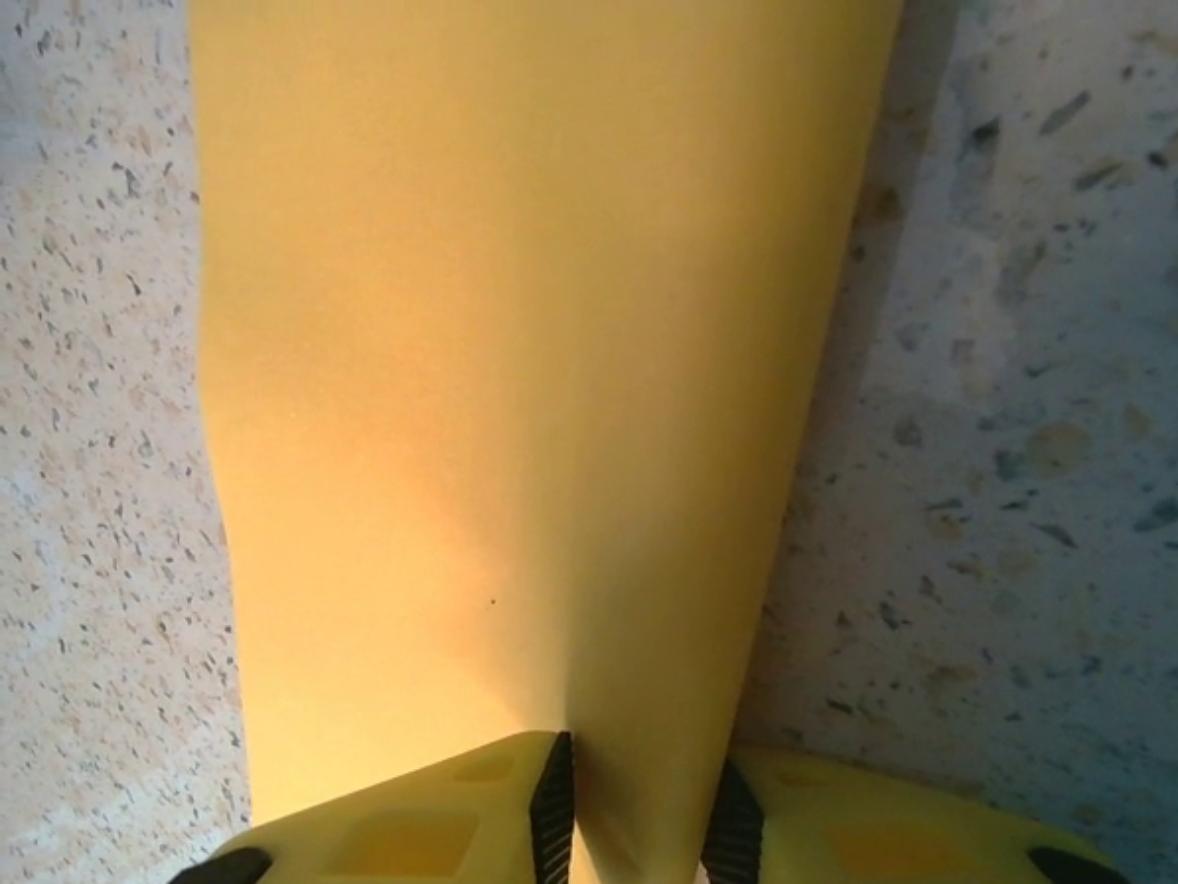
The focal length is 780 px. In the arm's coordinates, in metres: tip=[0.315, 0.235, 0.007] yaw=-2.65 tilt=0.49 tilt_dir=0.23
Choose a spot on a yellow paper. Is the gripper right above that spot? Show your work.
Yellow paper: at (523, 241)
Spot straight below the gripper: (645, 768)
Error right in the picture: about -0.013 m
Error up in the picture: about 0.060 m
Picture right, in the arm's axes = (cos(yaw), sin(yaw)) = (cos(-2.65), sin(-2.65)) = (-0.882, -0.472)
Picture up, in the arm's axes = (-sin(yaw), cos(yaw)) = (0.472, -0.882)
Move = error right * picture right + error up * picture up = -0.013 * (-0.882, -0.472) + 0.060 * (0.472, -0.882) = (0.040, -0.047) m
New position = tip + move = (0.315, 0.235) + (0.040, -0.047) = (0.355, 0.188) m
Distance to move = sqrt(0.040^2 + (-0.047)^2) = 0.062 m
Lined up (within 0.02 m)? 0.062 >= 0.02, so no
